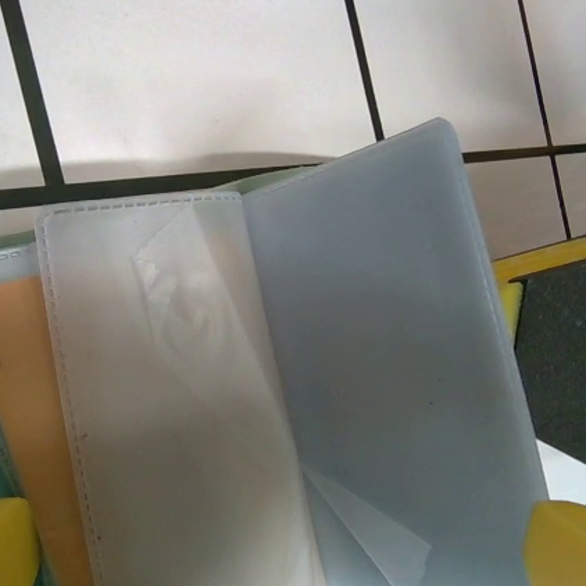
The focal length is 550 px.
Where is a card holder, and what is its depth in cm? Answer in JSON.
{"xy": [207, 564], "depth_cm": 10.5}
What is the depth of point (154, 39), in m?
0.13
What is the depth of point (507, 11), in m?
0.21
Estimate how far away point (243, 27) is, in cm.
14.4
